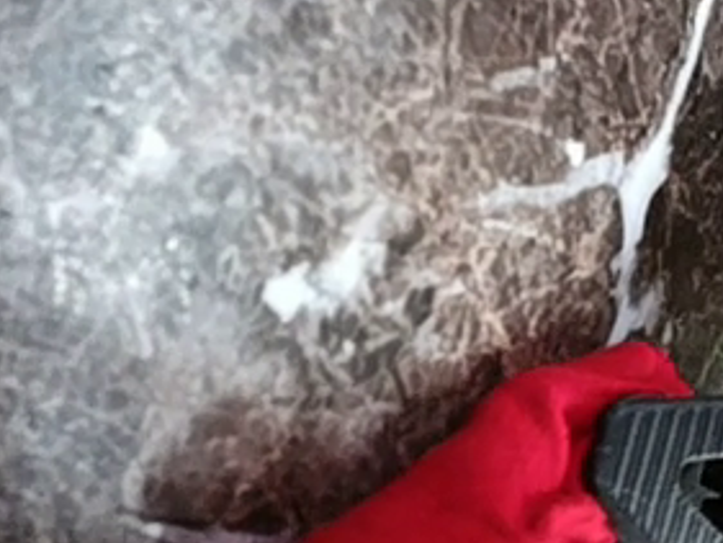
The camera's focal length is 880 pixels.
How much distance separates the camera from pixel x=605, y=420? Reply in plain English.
Maybe 12.9 centimeters.
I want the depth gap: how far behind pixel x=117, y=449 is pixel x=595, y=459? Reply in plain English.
The gap is 3.7 centimeters.
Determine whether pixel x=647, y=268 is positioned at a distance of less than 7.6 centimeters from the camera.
no
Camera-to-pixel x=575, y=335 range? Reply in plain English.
About 14.5 centimeters from the camera.
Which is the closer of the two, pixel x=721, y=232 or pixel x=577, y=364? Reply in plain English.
That would be pixel x=577, y=364.
